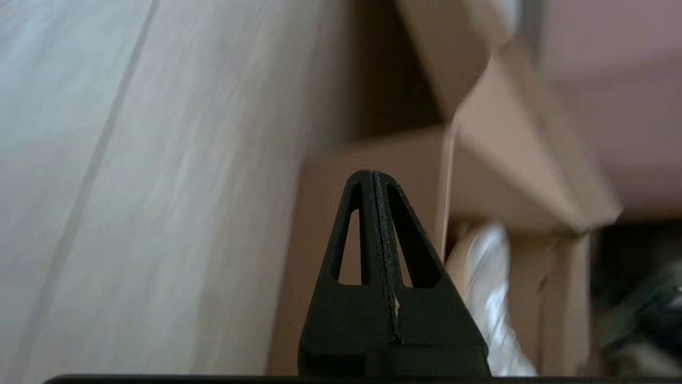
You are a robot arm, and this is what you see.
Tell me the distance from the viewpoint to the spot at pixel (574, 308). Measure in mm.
353 mm

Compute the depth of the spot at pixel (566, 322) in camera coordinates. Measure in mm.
351 mm

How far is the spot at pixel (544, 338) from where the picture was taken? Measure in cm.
35.7 cm

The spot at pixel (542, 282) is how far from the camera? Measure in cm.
37.3 cm

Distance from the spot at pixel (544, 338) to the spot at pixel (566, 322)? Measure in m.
0.027 m

